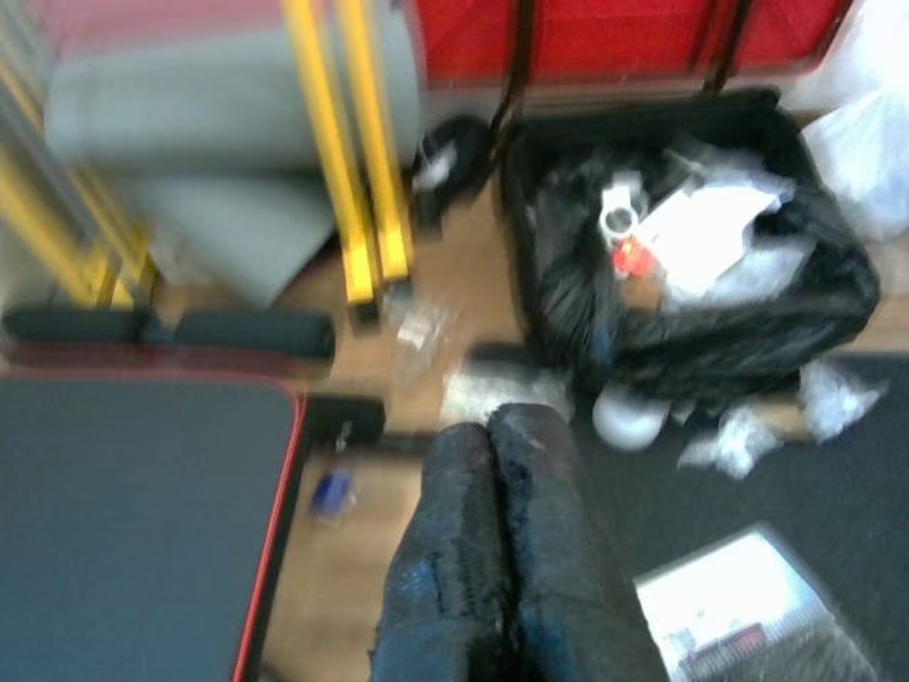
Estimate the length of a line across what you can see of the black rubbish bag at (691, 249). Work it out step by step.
Physical span ≈ 49.1 cm
Opposite edges: (668, 103), (716, 402)
Span in pixels = sqrt((716 - 668)^2 + (402 - 103)^2) = 303 px
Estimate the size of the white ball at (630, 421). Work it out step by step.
Physical span ≈ 10.8 cm
Opposite edges: (592, 408), (660, 431)
Span in pixels = sqrt((660 - 592)^2 + (431 - 408)^2) = 72 px
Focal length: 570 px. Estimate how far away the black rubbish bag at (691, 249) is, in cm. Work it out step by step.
Depth = focal length * physical span / span in pixels = 570 * 49.1 / 303 = 92.4 cm
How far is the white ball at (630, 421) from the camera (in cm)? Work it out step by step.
Depth = focal length * physical span / span in pixels = 570 * 10.8 / 72 = 85.5 cm
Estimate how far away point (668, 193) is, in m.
0.95
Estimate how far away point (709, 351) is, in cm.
85.2
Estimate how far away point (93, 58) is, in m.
0.93
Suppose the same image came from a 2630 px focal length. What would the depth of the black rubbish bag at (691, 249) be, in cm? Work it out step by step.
Depth = focal length * physical span / span in pixels = 2630 * 49.1 / 303 = 426.2 cm
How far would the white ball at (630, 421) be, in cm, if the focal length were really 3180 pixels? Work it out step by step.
Depth = focal length * physical span / span in pixels = 3180 * 10.8 / 72 = 477.0 cm
